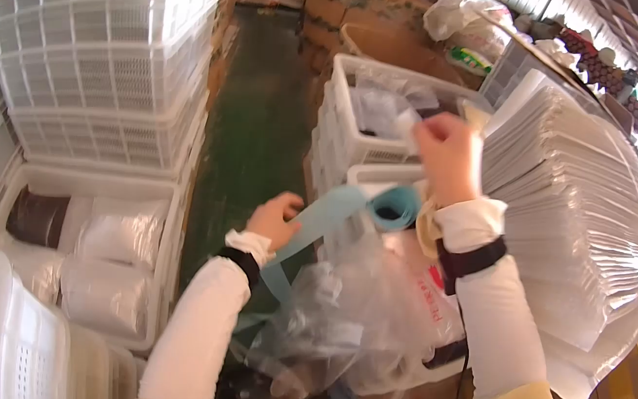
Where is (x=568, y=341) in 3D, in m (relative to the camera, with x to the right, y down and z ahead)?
(0.247, 0.145, 0.198)

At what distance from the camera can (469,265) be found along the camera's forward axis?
27.0cm

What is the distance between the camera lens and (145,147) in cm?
63.8

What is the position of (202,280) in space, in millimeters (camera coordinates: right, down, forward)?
(-133, 90, 313)

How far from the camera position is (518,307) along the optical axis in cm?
22.6

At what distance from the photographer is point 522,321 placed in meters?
0.22

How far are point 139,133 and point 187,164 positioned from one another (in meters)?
0.27

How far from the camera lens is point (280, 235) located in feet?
1.36

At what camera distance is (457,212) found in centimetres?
25.7

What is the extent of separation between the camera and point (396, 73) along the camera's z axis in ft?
2.84

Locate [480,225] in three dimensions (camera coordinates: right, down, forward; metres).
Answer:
(0.148, 0.025, 0.249)

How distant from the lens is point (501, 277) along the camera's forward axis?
23.7 cm

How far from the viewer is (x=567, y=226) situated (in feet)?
0.86

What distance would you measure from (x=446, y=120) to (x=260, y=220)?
28.1 centimetres

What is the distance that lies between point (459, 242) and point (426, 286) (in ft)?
0.53

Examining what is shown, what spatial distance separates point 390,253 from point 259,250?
20.2cm
